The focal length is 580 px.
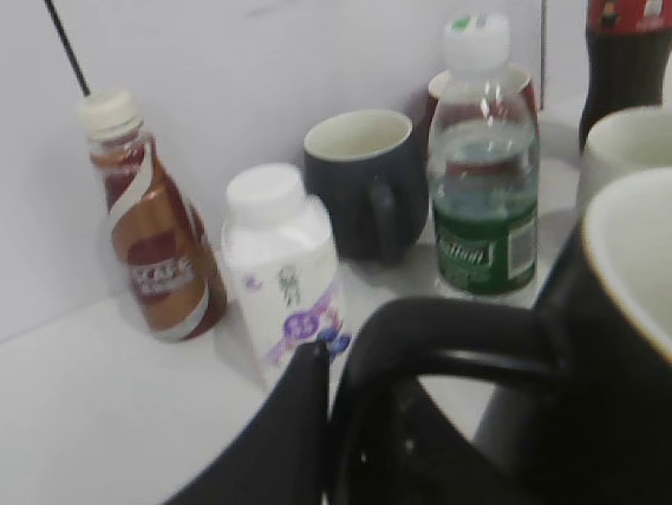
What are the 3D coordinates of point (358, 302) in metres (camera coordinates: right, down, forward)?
(0.015, 0.033, 0.389)

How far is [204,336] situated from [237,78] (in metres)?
0.184

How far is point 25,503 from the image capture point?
306mm

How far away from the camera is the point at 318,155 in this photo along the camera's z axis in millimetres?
385

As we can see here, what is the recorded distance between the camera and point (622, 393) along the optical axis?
0.069m

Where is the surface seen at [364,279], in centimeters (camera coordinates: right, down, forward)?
(2.0, 1.9, 40.7)

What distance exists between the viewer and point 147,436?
32.7cm

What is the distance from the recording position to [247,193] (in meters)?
0.286

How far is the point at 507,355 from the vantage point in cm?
8.0

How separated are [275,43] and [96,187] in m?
0.162

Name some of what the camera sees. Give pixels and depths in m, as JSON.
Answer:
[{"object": "cola bottle", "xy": [634, 25], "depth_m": 0.391}]

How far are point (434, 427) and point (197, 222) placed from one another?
30.0 centimetres

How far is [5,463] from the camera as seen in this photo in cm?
32.9

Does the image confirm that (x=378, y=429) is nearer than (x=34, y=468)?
Yes

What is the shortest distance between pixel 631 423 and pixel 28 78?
380mm

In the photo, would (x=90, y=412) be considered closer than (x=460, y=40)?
No

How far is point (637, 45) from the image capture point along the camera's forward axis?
398mm
